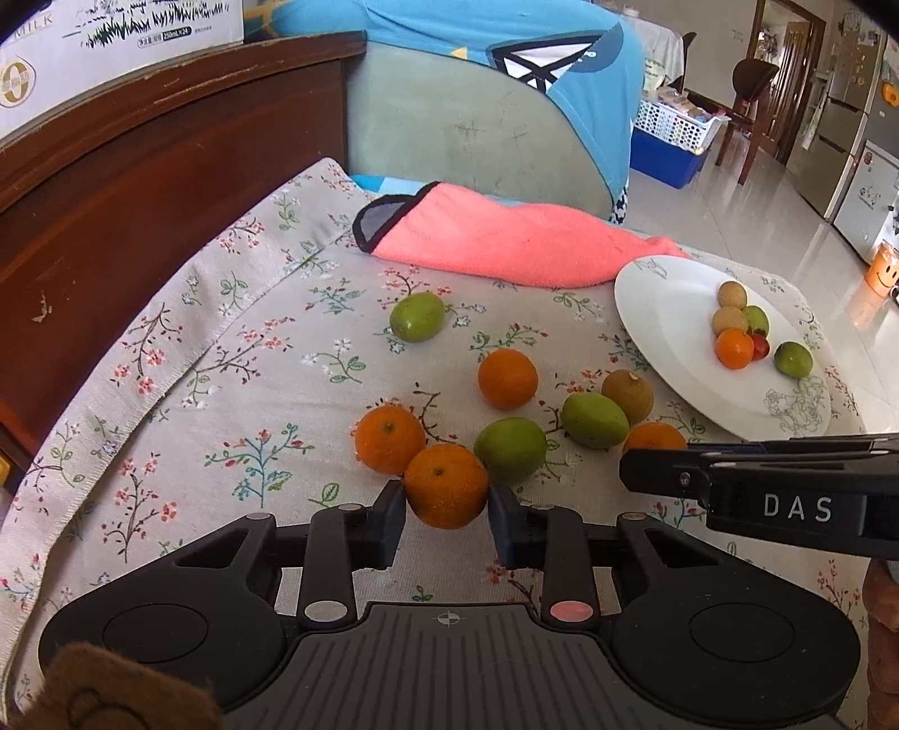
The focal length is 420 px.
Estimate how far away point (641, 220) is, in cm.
118.5
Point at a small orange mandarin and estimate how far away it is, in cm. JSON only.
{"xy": [388, 437], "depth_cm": 18.4}
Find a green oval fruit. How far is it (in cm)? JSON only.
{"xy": [416, 318], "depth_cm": 24.1}
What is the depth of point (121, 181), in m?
0.175
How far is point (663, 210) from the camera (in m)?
1.275
